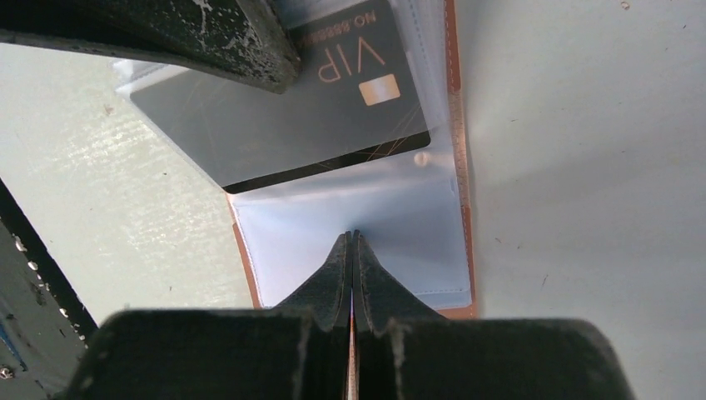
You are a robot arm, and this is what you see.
**Tell me the distance from the viewpoint to the spot at pixel <644, 314>.
(1) 29.2 centimetres
(2) 41.6 centimetres
(3) 14.3 centimetres
(4) 20.4 centimetres**
3

**How far from the spot at pixel <82, 110> is the spot at pixel <186, 277>?
(1) 19.9 centimetres
(2) 4.4 centimetres
(3) 9.3 centimetres**
3

**Please tell me the depth of the spot at pixel <286, 25> as seen from the camera.
(1) 53.3 centimetres
(2) 9.8 centimetres
(3) 30.3 centimetres
(4) 17.3 centimetres**
2

**What's the difference between how far the spot at pixel <82, 110> is and how far the spot at pixel <369, 109> is from the camera?
(1) 4.7 centimetres
(2) 2.8 centimetres**
1

**Could you estimate how far the spot at pixel <114, 296> is from the camera?
(1) 20.5 centimetres
(2) 42.3 centimetres
(3) 9.9 centimetres**
1

**Say which is nearer to the lens: the spot at pixel <509, 310> or the spot at pixel <186, 277>.
(1) the spot at pixel <509, 310>
(2) the spot at pixel <186, 277>**
1

